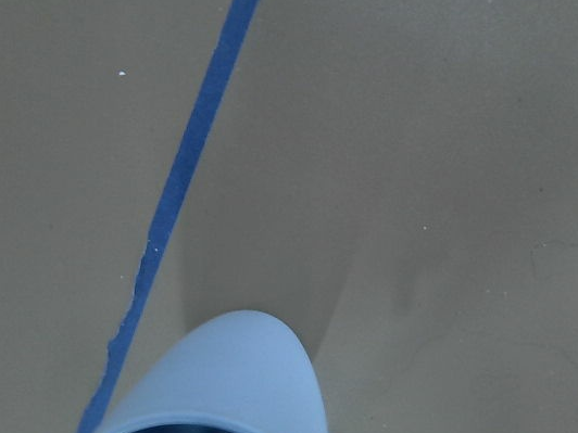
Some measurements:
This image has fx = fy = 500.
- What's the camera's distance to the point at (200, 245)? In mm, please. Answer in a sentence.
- The z-distance from the camera to the point at (200, 245) is 226 millimetres.
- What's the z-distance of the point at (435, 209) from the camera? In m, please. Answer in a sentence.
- The camera sees the point at (435, 209) at a depth of 0.218 metres.
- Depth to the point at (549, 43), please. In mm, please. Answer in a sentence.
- The point at (549, 43) appears at a camera distance of 203 millimetres.
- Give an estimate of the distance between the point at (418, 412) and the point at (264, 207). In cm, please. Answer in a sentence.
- The point at (418, 412) and the point at (264, 207) sit about 12.1 centimetres from each other.
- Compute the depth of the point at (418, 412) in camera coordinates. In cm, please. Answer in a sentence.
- In camera coordinates, the point at (418, 412) has a depth of 23.4 centimetres.
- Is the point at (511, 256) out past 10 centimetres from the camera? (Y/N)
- Y.
